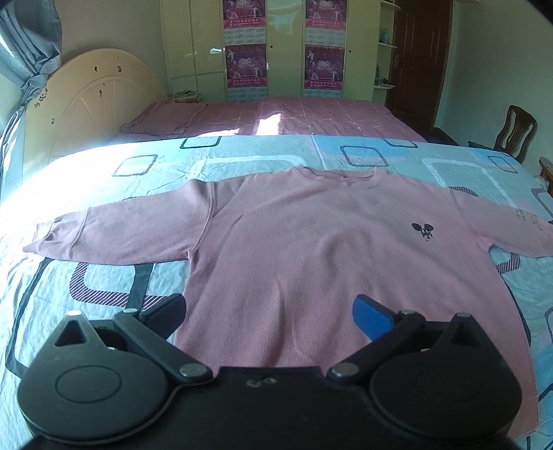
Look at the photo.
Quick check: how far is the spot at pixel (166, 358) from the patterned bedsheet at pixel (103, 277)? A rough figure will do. 34 cm
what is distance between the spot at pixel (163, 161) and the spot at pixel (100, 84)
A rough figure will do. 116 cm
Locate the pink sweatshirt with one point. (311, 249)
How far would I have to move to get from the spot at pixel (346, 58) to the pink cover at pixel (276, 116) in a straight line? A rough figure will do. 138 cm
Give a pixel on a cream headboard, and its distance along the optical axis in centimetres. (90, 107), 105 cm
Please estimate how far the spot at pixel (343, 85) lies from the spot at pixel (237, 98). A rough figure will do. 109 cm
